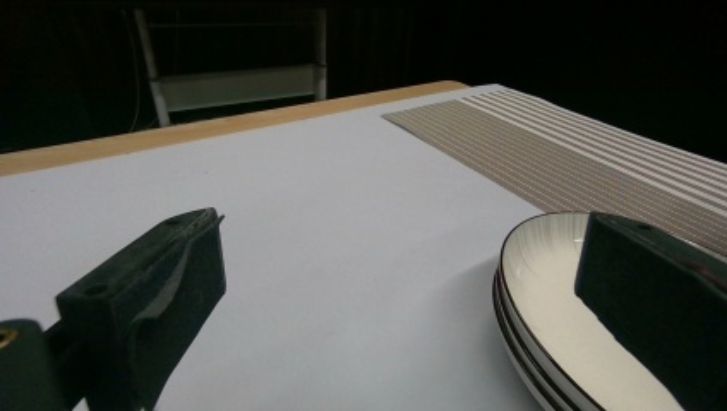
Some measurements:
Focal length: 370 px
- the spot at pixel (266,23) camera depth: 161 centimetres
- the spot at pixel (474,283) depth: 27 centimetres
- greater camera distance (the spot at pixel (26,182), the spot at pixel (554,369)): the spot at pixel (26,182)
